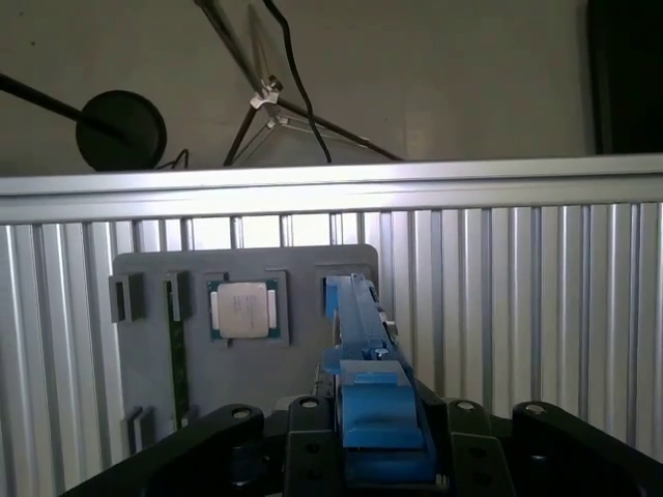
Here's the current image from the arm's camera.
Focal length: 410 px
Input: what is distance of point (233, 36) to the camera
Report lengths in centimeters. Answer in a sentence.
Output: Looking through the camera, point (233, 36) is about 49.8 cm away.
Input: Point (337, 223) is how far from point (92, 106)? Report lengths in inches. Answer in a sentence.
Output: Going straight from point (92, 106) to point (337, 223) covers 43.0 in.
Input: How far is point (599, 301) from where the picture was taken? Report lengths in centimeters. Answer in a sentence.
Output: Relative to the camera, point (599, 301) sits at a depth of 33.0 cm.
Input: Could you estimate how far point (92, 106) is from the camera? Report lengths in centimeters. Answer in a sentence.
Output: In camera coordinates, point (92, 106) has a depth of 111.2 cm.
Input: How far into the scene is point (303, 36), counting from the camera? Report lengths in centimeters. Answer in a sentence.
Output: The distance between the lens and point (303, 36) is 111.8 cm.
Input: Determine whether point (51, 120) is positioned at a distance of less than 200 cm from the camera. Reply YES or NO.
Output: YES
